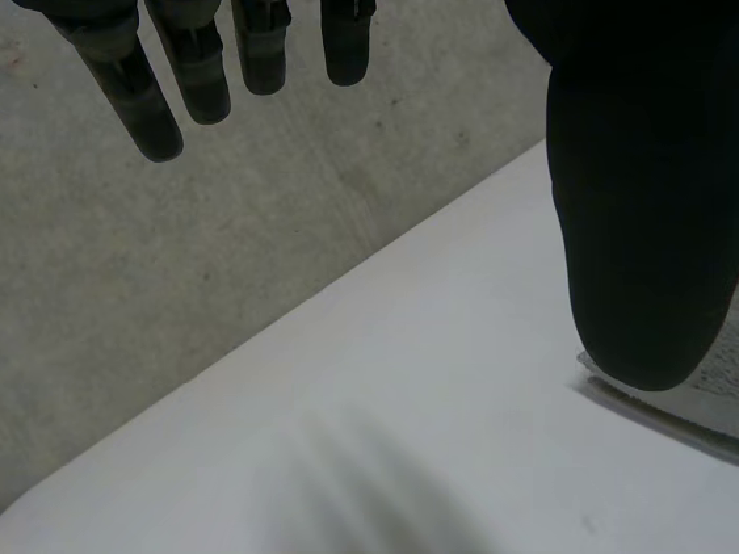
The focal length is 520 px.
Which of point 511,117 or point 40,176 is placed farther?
point 511,117

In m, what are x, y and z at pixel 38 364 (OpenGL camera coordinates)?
(-0.382, -0.101, -0.586)

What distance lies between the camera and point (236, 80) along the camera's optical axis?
0.635m

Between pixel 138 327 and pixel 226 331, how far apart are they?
10.6 centimetres

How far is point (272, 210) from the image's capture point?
67.4cm

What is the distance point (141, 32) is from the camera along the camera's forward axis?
585 millimetres

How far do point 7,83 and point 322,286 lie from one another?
0.424 metres

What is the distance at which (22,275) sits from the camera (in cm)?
56.8

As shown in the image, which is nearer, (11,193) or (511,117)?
(11,193)

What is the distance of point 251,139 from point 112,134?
0.524ft

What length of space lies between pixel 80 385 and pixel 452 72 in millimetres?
650

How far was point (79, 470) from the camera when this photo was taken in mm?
582

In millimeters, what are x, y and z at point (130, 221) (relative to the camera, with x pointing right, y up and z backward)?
(-283, 66, -607)

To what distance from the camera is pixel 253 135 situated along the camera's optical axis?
25.67 inches

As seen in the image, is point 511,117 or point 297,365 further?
point 511,117

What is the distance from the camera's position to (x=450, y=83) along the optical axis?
75.8cm

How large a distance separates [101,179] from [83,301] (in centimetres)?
14.4

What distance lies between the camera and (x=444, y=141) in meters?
0.765

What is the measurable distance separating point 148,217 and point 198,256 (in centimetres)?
7.4

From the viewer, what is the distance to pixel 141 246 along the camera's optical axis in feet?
2.016

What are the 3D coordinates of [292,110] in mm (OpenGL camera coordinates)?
(-100, 215, -669)
